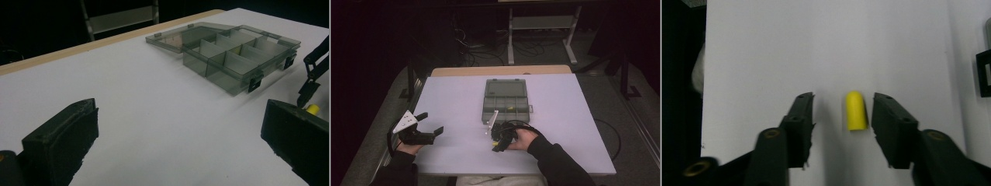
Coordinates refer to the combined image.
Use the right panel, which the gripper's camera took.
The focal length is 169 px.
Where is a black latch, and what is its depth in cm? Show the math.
Location: (983, 73)
Edge pixels: (983, 52), (983, 97)
Span in the image = 97 − 52 = 45 px
Real span ≈ 2.6 cm
Depth = focal length × real span / span in the image = 169 × 2.6 / 45 = 9.8 cm
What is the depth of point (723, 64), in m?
0.13
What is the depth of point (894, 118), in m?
0.07
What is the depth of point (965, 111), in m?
0.11
